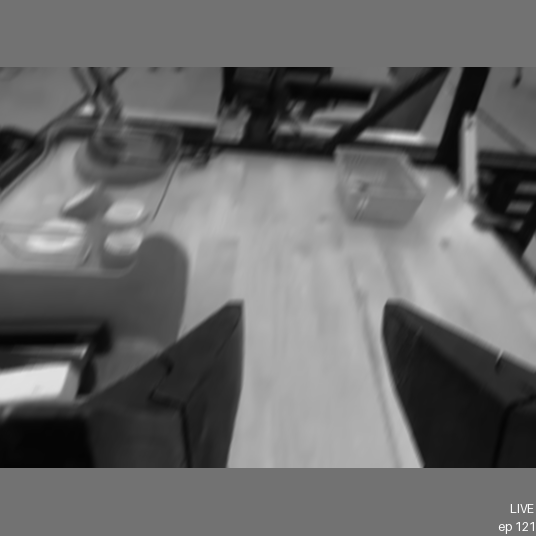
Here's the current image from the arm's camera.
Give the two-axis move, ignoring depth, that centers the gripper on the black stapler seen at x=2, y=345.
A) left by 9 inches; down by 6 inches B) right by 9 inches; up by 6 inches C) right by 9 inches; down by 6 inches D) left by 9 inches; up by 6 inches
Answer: A
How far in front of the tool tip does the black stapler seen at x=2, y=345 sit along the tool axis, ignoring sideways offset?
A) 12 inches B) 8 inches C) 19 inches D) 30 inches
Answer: B
